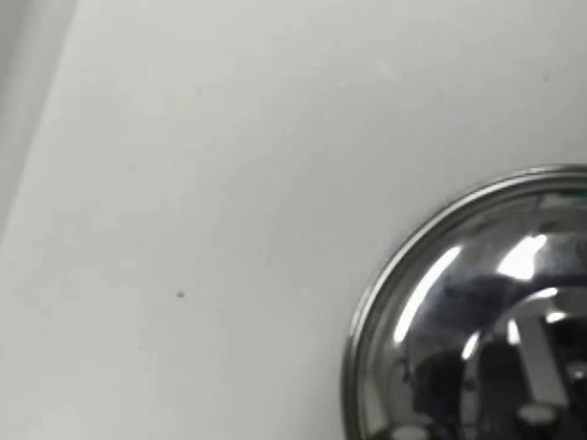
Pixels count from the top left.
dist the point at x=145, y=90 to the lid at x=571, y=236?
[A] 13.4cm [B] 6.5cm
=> [A] 13.4cm
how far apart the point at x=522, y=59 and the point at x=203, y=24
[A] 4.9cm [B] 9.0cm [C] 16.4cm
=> [B] 9.0cm
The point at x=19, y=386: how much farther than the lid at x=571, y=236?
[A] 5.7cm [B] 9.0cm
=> [B] 9.0cm
